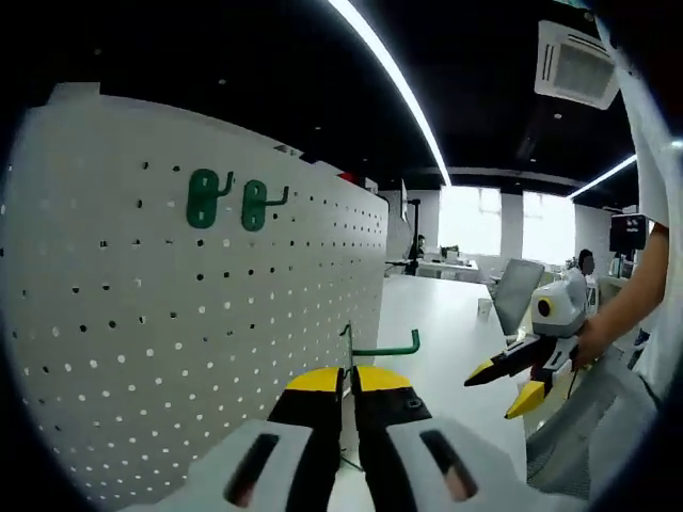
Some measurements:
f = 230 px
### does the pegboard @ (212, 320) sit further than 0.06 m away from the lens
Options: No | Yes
Yes

